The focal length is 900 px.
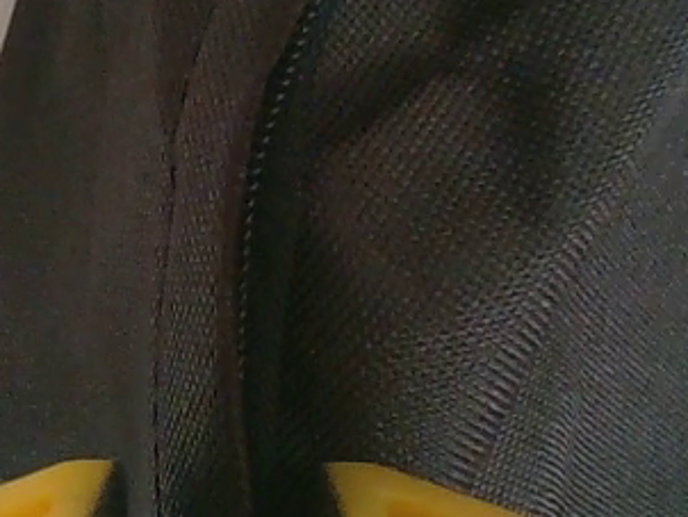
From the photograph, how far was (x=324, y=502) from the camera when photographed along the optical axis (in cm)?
8.8

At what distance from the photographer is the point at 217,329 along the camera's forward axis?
81 millimetres

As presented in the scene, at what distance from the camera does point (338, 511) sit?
0.274ft

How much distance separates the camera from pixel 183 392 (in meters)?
0.08
